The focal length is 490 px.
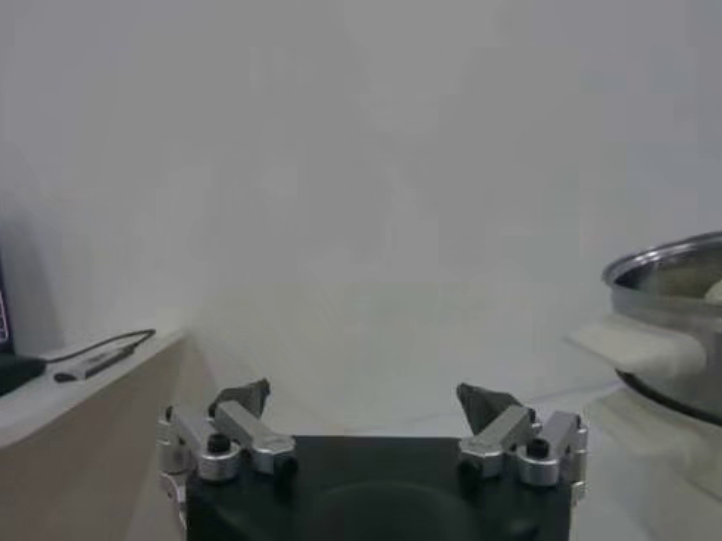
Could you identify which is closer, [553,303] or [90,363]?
[90,363]

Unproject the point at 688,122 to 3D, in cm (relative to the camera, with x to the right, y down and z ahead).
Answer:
(42.6, -19.2, 63.7)

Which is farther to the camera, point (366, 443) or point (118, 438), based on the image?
point (118, 438)

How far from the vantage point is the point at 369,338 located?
2.308 feet

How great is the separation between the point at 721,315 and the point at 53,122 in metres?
0.82

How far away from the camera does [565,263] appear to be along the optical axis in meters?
0.67

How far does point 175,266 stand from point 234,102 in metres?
0.25

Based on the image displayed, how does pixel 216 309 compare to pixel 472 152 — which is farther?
pixel 216 309

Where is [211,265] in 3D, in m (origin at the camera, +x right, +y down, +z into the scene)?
(-0.221, -0.007, 0.707)

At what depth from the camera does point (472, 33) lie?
2.127 feet

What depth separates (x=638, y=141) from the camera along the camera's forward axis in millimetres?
645

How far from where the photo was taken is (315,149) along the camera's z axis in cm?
67.7

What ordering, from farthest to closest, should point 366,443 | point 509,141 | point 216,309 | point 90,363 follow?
point 216,309 → point 509,141 → point 90,363 → point 366,443

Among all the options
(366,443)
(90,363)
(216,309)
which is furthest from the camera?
(216,309)

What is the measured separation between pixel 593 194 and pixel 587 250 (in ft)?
0.25

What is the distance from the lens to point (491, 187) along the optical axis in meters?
0.67

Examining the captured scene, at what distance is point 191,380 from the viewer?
2.403 feet

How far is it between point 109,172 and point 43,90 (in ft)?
0.52

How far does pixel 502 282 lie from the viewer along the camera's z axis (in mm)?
681

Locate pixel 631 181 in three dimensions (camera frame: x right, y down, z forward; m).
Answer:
(0.360, -0.118, 0.651)

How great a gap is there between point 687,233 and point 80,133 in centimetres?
86.6

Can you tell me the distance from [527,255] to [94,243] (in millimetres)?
634

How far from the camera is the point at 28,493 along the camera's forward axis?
2.553 ft
